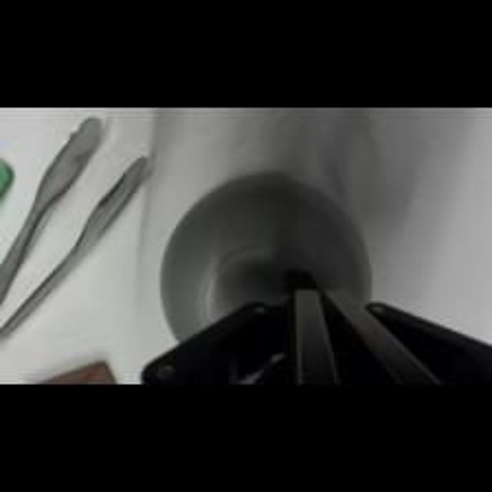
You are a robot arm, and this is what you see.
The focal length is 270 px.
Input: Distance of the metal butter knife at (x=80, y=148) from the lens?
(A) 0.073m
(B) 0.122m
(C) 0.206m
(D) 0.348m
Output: (C) 0.206m
